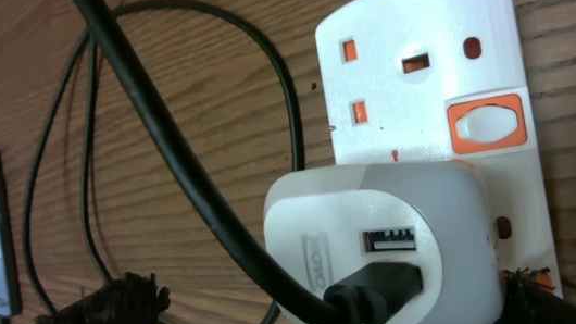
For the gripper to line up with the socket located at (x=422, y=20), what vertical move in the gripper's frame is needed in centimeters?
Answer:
6.7 up
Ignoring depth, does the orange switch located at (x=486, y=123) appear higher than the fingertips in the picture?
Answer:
yes
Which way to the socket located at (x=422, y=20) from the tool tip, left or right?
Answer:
right
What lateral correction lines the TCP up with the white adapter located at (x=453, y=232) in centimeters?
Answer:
2.8 right
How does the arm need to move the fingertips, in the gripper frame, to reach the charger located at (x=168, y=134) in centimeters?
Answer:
2.6 left, 5.2 up, 1.8 back
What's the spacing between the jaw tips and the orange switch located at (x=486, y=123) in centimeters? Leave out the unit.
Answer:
6.7
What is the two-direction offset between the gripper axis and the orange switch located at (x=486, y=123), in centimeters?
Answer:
4.7 right, 3.9 up
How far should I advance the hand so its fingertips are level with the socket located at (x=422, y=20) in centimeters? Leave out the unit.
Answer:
4.8
